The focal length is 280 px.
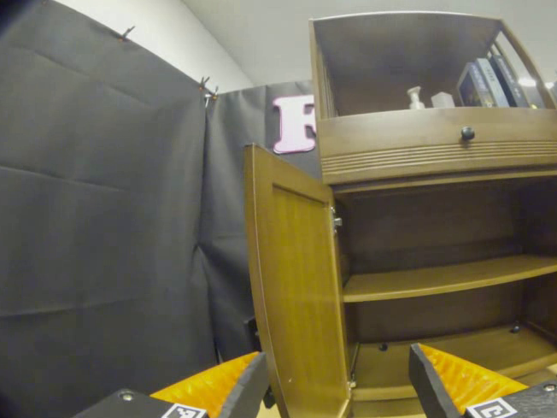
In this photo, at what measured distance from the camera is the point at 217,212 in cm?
116.3

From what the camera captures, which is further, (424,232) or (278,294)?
(424,232)

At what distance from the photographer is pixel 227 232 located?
1137mm

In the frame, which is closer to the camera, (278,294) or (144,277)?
(278,294)

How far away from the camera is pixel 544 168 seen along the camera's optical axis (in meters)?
0.37

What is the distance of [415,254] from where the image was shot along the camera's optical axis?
76.8cm

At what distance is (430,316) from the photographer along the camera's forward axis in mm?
732

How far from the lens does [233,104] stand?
133.8 cm

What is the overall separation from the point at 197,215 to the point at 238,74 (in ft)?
7.04

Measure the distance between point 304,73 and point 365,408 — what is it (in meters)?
3.24

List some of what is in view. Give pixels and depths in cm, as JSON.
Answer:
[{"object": "wooden shoe cabinet", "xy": [447, 161], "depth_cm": 44.9}]

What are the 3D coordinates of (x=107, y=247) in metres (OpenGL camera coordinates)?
(-0.548, -0.127, -0.733)

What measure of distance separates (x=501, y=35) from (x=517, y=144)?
0.61 metres

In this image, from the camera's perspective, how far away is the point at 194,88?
50.89 inches

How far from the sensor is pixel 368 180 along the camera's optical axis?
1.650 ft

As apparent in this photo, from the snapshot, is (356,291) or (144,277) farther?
(144,277)

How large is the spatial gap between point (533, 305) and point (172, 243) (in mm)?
1294

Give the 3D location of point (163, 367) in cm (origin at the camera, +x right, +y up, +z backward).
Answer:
(-43.0, -59.4, -73.4)
